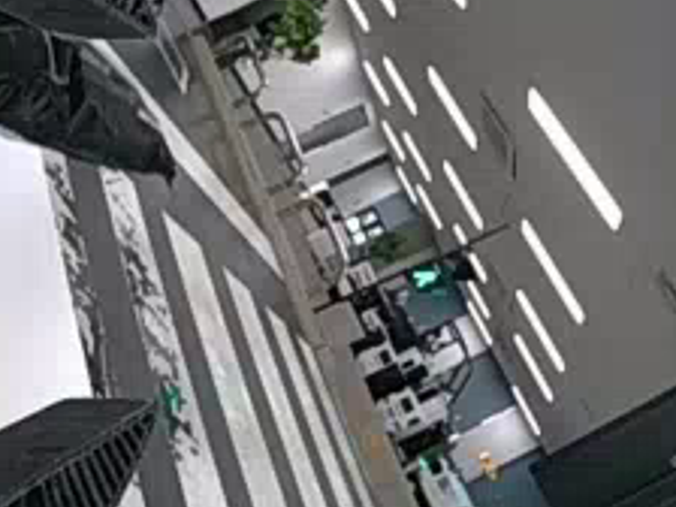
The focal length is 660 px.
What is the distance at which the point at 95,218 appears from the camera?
297.8 cm

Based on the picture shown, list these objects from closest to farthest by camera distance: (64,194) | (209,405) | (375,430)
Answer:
(64,194) → (209,405) → (375,430)

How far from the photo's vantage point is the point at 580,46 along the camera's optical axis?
3.865 m

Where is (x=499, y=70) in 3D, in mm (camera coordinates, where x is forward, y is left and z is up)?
(5429, -1383, 1562)

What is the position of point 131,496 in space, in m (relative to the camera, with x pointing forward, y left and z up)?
(2.224, 0.661, -0.783)

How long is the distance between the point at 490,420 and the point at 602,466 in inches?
335.99

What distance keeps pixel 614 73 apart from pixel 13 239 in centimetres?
369.5

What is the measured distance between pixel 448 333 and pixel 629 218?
5210mm

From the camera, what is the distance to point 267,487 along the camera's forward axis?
3.570 m

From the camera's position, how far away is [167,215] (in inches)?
159.33

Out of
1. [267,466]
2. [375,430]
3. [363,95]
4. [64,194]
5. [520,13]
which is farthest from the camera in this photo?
[363,95]

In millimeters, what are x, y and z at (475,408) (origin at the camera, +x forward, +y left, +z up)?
(9673, -2040, -2290)

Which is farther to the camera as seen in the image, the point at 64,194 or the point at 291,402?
the point at 291,402

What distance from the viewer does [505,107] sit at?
566.5 cm

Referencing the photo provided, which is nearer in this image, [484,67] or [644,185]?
[644,185]

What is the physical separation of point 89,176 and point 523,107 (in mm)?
3561

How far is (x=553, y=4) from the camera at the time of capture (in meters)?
3.969

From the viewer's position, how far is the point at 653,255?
165.42 inches

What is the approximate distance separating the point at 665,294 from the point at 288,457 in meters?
2.691

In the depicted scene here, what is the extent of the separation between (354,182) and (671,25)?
5.954m

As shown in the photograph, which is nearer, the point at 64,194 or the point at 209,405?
the point at 64,194

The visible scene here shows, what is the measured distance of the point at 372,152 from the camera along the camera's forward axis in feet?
28.226

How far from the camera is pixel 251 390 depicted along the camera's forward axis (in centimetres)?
413.7
